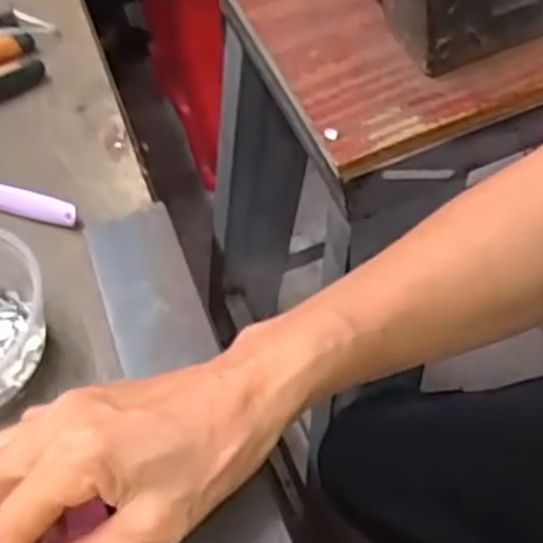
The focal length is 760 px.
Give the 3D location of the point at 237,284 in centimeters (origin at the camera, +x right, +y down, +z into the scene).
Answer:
(-4.4, 1.8, 106.9)

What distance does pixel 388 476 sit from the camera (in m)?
0.60

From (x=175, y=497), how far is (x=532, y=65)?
0.40 meters

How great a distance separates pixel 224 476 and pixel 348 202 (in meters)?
0.29

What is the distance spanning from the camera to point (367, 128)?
1.715ft

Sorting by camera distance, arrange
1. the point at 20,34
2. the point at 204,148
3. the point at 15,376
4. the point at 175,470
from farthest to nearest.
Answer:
the point at 204,148, the point at 20,34, the point at 15,376, the point at 175,470

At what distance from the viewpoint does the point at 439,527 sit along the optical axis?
1.926ft

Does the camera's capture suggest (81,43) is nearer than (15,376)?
No

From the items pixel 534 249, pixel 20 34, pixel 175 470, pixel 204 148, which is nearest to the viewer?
pixel 175 470

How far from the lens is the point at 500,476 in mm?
557

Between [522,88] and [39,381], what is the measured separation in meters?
0.37

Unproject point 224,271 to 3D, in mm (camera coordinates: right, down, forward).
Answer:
(-60, -1, 1015)

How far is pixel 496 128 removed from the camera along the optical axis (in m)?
0.53

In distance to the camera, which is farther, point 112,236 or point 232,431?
point 112,236

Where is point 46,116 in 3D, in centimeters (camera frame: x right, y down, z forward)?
(-15.0, -10.5, 52.8)

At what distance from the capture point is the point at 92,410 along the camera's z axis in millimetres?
298

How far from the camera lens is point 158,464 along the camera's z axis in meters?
0.29

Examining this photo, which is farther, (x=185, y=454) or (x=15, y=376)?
(x=15, y=376)

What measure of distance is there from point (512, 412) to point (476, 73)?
25.9 centimetres

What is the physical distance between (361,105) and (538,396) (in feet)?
0.86

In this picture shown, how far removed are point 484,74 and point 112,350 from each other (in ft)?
1.05

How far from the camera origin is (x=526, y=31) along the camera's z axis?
0.54 metres

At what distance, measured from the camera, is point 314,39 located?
0.59 m
